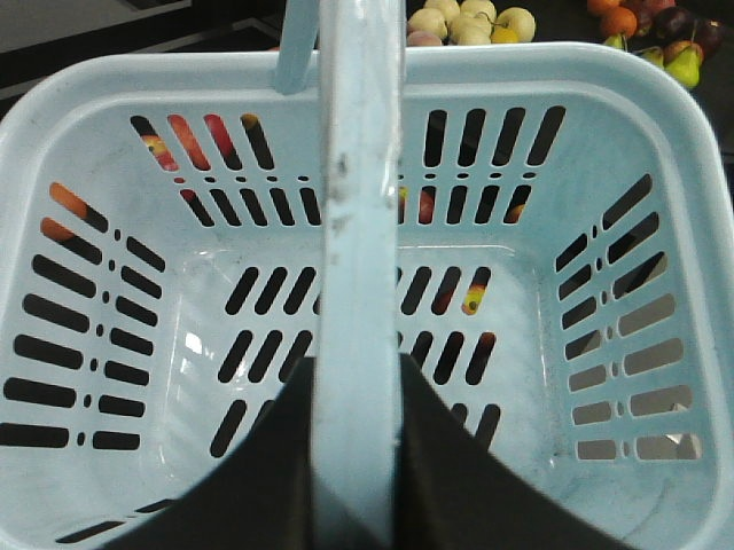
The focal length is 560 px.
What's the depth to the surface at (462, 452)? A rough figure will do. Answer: 8 cm
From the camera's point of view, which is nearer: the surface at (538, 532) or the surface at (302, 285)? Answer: the surface at (538, 532)
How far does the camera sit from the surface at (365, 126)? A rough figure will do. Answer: 9 cm
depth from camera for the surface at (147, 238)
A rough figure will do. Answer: 33 cm
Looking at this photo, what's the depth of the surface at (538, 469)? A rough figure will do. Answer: 31 cm
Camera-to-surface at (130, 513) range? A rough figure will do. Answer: 27 cm
